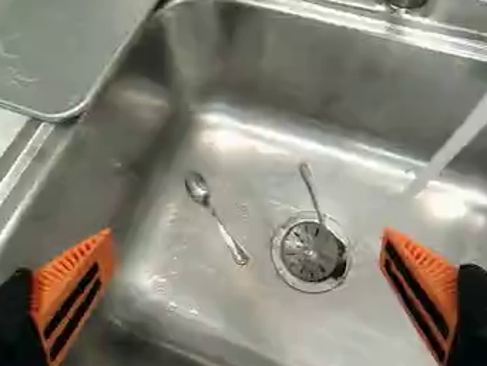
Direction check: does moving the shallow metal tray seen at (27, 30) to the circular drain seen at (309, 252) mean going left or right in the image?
Right.
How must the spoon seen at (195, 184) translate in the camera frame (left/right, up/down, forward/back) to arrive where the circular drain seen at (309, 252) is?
Right by 16.4cm, down by 9.5cm and back by 2.2cm.
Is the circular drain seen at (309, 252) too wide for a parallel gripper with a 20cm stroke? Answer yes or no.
No.
